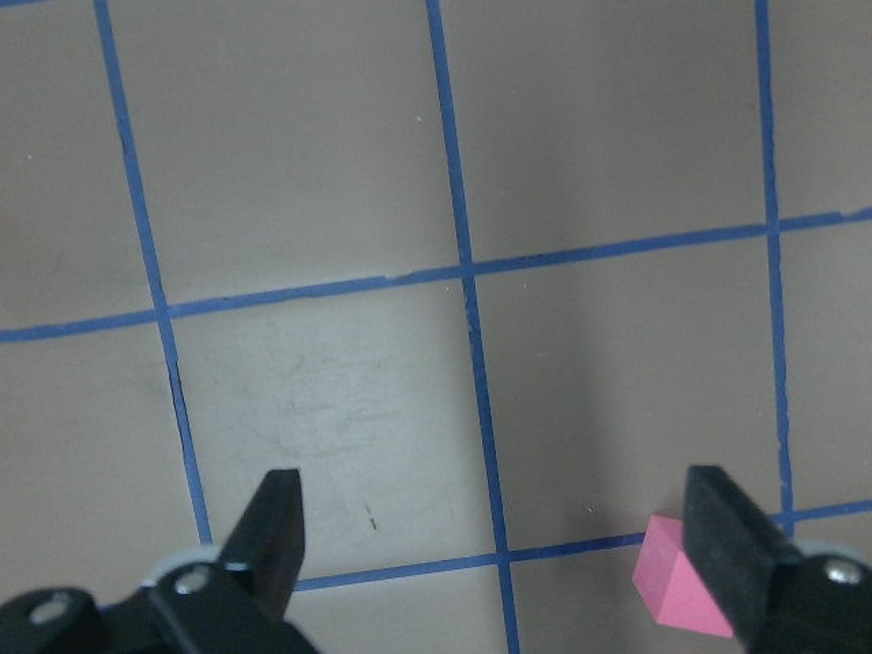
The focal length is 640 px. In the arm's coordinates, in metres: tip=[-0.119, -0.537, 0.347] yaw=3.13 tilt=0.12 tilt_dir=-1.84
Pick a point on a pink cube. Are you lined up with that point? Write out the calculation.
Pink cube: at (673, 592)
Going straight down, the gripper lands at: (458, 337)
Error right in the image ≈ 0.154 m
Error up in the image ≈ -0.182 m
Image right, in the arm's axes = (cos(yaw), sin(yaw)) = (cos(3.13), sin(3.13)) = (-1.000, 0.012)
Image up, in the arm's axes = (-sin(yaw), cos(yaw)) = (-0.012, -1.000)
Move = error right × image right + error up × image up = 0.154 × (-1.000, 0.012) + (-0.182) × (-0.012, -1.000) = (-0.152, 0.184) m
Goal = tip + move = (-0.119, -0.537) + (-0.152, 0.184) = (-0.271, -0.353) m
Distance to move = √((-0.152)² + 0.184²) = 0.239 m
Lined up (within 0.02 m)? 0.239 ≥ 0.02, so no
